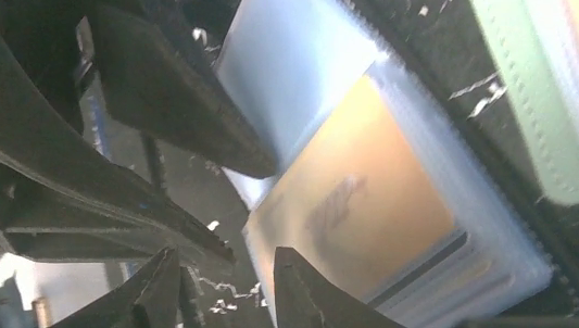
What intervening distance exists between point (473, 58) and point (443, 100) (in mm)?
14

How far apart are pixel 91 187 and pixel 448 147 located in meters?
0.094

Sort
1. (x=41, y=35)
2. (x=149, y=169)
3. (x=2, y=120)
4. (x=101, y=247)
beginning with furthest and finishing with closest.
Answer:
(x=149, y=169) > (x=101, y=247) > (x=41, y=35) > (x=2, y=120)

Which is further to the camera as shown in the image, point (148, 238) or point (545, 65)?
point (148, 238)

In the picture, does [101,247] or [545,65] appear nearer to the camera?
[545,65]

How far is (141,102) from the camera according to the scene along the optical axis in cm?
18.2

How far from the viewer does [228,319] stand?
242 millimetres

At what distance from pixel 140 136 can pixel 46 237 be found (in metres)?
0.163

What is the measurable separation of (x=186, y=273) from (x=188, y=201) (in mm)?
47

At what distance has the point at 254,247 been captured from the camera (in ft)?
0.627

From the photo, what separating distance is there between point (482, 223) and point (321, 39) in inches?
3.15

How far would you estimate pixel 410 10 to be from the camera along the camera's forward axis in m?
0.148

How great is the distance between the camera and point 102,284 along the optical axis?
39.6 cm

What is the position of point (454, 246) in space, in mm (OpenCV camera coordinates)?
(40, 20, 119)

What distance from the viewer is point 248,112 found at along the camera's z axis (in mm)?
195

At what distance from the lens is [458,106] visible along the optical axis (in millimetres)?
138

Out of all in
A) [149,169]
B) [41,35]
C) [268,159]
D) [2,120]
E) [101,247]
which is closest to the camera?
[2,120]

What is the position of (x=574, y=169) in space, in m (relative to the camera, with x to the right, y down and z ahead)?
(0.062, 0.002, 0.112)

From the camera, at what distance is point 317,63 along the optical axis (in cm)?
16.3

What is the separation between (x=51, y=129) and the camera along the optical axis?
115 mm

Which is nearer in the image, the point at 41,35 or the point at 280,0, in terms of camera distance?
the point at 41,35

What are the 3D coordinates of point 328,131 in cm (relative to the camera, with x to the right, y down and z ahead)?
(1.2, -1.0, 15.6)

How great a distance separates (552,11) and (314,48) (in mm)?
75
